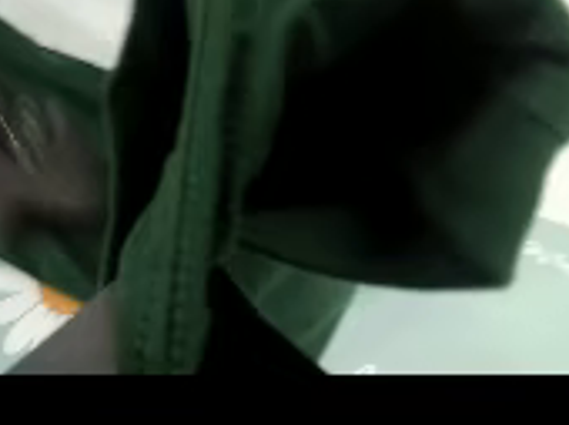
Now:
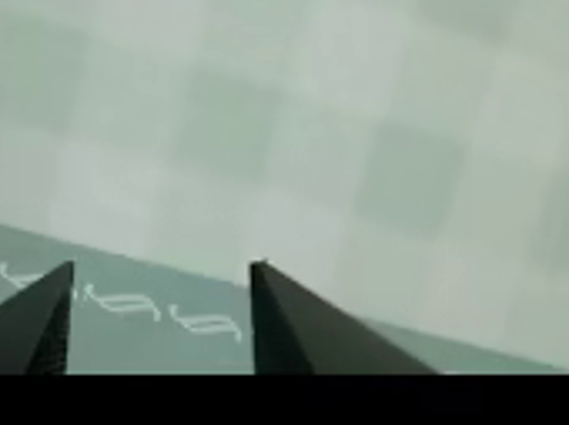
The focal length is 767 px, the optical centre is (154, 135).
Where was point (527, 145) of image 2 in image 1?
out of view
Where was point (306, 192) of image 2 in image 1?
out of view
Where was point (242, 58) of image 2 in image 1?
out of view
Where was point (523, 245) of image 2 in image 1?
out of view
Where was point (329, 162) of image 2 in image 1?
out of view
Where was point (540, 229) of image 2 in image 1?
out of view
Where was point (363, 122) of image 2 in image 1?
out of view
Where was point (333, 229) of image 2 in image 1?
out of view
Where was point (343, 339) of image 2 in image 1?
on the gripper
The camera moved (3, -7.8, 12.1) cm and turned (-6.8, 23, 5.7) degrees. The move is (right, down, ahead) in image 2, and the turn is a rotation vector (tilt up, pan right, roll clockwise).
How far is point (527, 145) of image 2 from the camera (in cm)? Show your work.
Match in image 1: out of view, so can't triangulate
Estimated depth ≈ 32.1 cm
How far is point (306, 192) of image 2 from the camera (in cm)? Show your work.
Match in image 1: out of view, so can't triangulate
Estimated depth ≈ 31.7 cm
